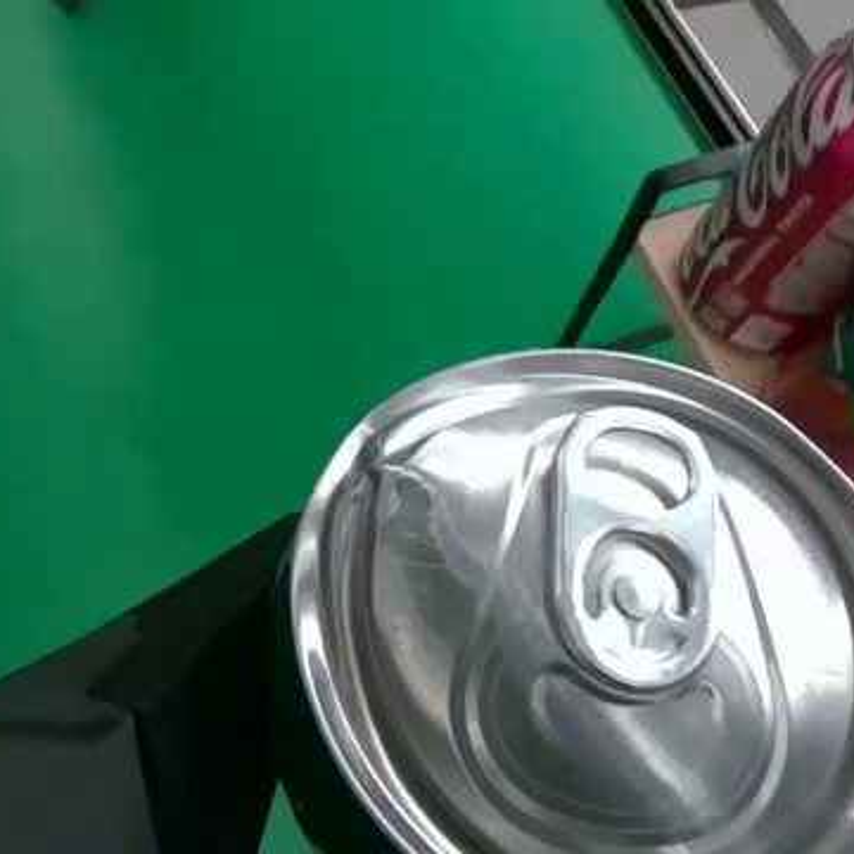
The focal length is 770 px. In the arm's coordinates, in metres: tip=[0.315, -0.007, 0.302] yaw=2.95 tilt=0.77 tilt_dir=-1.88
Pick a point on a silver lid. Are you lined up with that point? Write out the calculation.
Silver lid: pixel (606, 617)
Going straight down, the gripper lands at: (574, 552)
Error right in the image: about -0.005 m (as if seen from straight overhead; perspective puts the point's pixel right of the landing spot)
Error up in the image: about -0.015 m
Image right, in the arm's axes = (cos(yaw), sin(yaw)) = (cos(2.95), sin(2.95)) = (-0.982, 0.190)
Image up, in the arm's axes = (-sin(yaw), cos(yaw)) = (-0.190, -0.982)
Move = error right * image right + error up * image up = -0.005 * (-0.982, 0.190) + (-0.015) * (-0.190, -0.982) = (0.008, 0.014) m
New position = tip + move = (0.315, -0.007) + (0.008, 0.014) = (0.323, 0.007) m
Length of the move = sqrt(0.008^2 + 0.014^2) = 0.016 m
Lined up (within 0.02 m)? 0.016 < 0.02, so yes
